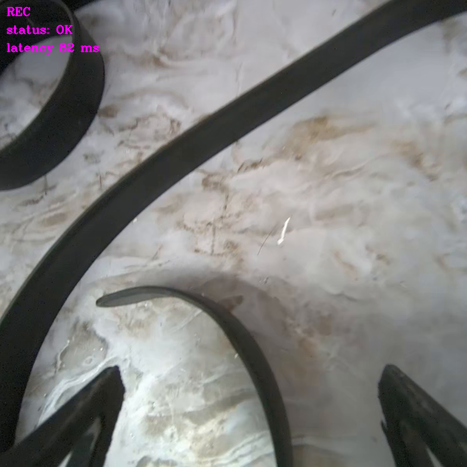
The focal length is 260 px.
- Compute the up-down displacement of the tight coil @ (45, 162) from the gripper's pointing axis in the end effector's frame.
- 1.5 inches up
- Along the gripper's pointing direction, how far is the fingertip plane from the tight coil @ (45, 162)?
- 6.2 inches
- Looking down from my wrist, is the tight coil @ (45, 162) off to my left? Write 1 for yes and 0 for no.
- 1
